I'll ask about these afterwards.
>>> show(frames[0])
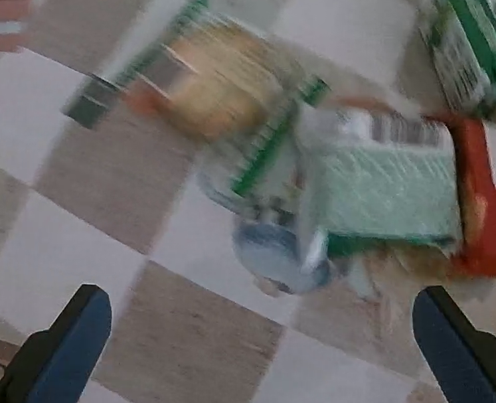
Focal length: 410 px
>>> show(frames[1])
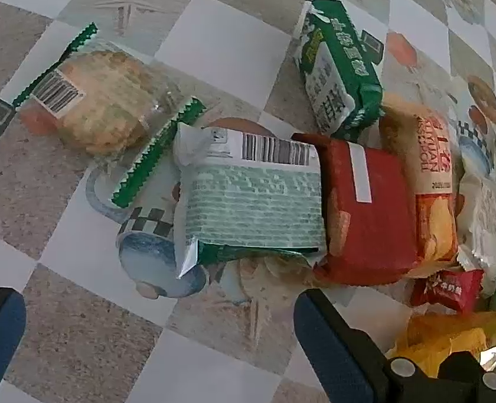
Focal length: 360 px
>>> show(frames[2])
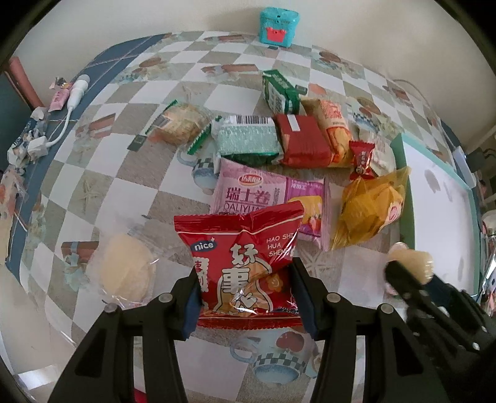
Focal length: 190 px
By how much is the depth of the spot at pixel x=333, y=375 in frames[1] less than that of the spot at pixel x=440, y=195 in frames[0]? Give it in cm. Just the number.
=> 6.2
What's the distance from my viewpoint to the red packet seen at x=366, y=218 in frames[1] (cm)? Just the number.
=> 15.8
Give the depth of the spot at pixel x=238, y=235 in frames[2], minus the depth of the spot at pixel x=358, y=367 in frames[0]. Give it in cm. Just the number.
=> -6.6
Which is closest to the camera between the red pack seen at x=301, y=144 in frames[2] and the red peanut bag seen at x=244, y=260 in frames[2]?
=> red peanut bag
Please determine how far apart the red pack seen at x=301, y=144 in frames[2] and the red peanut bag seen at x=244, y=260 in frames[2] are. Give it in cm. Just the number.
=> 11.9
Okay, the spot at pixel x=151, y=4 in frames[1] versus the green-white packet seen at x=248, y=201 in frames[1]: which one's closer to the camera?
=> green-white packet seen at x=248, y=201 in frames[1]
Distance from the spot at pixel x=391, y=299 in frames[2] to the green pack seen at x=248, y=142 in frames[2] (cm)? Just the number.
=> 23.4
